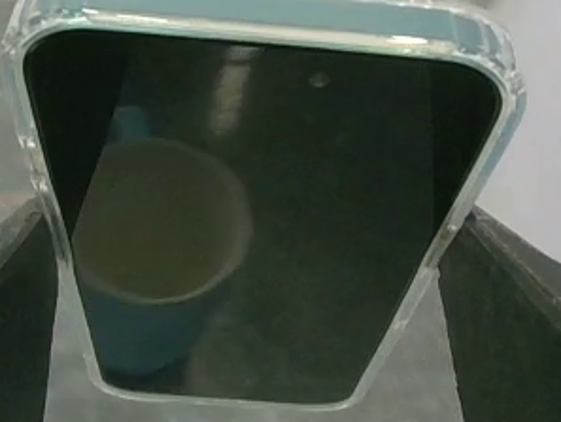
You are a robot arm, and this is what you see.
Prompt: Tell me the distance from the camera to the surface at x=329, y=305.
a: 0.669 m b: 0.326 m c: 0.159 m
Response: c

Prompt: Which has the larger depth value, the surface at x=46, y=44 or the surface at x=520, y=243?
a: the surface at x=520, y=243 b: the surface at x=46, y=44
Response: a

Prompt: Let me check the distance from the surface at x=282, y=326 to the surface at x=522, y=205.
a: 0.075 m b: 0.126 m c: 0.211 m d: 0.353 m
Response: d

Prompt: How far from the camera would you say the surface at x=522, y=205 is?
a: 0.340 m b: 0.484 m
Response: b

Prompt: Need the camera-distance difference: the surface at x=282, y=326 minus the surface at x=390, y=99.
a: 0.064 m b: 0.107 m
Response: a

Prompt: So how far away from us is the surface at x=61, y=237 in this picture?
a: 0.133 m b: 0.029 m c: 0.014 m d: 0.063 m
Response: a

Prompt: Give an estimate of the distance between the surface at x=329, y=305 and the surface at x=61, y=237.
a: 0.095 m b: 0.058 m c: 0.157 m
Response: b

